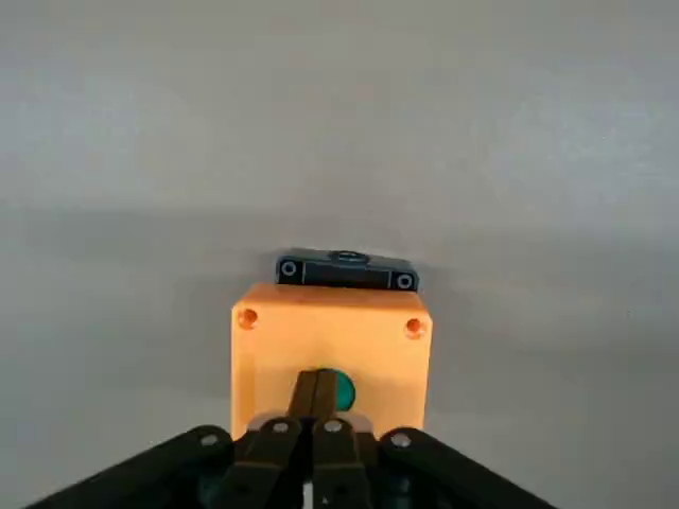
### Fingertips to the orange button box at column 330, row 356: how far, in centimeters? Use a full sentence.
Measured at the fingertips, my distance to the orange button box at column 330, row 356 is 1.4 cm.

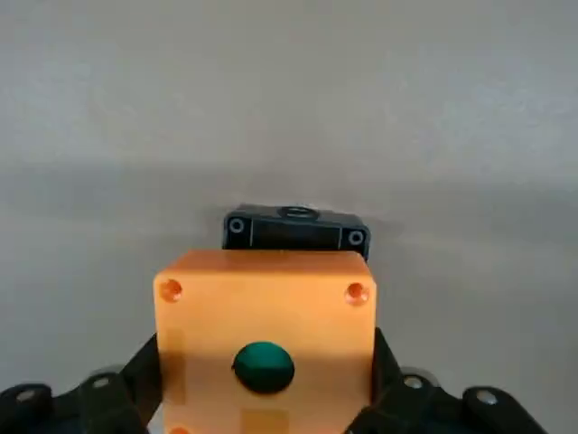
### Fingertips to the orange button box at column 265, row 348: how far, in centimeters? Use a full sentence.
Measured at the fingertips, my distance to the orange button box at column 265, row 348 is 3.5 cm.

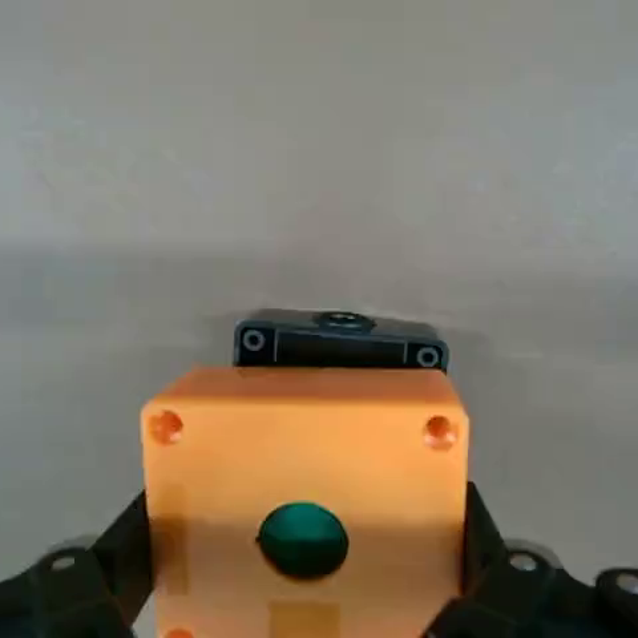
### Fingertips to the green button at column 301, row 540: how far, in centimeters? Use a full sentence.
Measured at the fingertips, my distance to the green button at column 301, row 540 is 3.5 cm.

